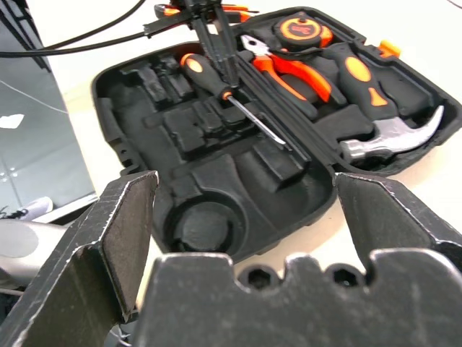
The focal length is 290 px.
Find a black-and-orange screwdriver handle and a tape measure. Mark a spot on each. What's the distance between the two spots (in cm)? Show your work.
Black-and-orange screwdriver handle: pixel (359, 86), depth ~ 26.6 cm
Tape measure: pixel (299, 32), depth ~ 32.2 cm
Offset in the image plane ~ 8.8 cm
Depth offset = 32.2 - 26.6 = 5.6 cm
Distance = sqrt(offset in the image plane**2 + depth offset**2) = sqrt(8.8**2 + 5.6**2) = 10.4 cm
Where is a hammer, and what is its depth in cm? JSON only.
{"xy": [395, 137], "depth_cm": 23.1}
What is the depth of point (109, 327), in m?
0.066
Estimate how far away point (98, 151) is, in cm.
25.9
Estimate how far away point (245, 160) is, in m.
0.245
